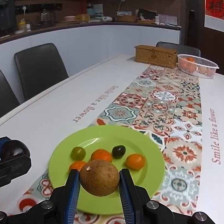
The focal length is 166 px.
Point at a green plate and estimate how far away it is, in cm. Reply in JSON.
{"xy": [148, 179], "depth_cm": 27.2}
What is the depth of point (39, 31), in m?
1.03
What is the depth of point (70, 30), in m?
1.29
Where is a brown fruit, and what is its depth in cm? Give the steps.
Pixel: (99, 177)
Edges: (79, 178), (119, 178)
Size in the image = 119 - 79 = 40 px
Real size ≈ 2.7 cm
Distance from the camera = focal length × real size / size in the image = 166 × 2.7 / 40 = 11.2 cm
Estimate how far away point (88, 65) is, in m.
1.69
